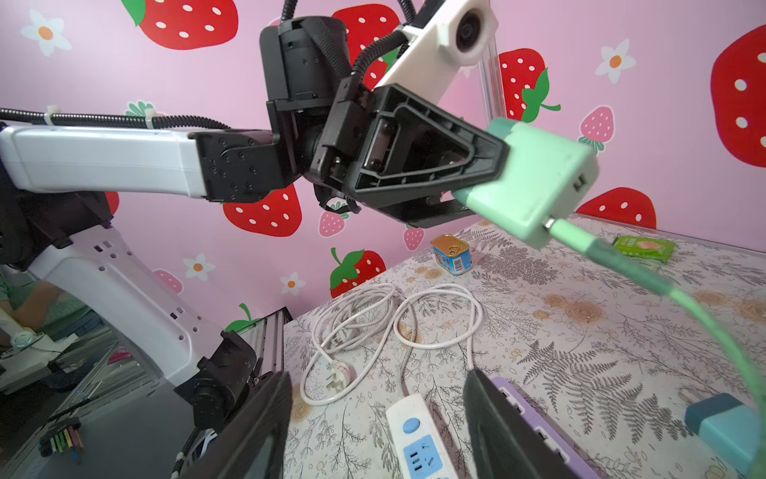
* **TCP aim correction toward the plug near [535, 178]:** Right 0.064 m; up 0.058 m.
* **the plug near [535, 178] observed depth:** 0.107 m.
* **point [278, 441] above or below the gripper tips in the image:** Below.
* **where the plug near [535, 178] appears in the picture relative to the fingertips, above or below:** Above.
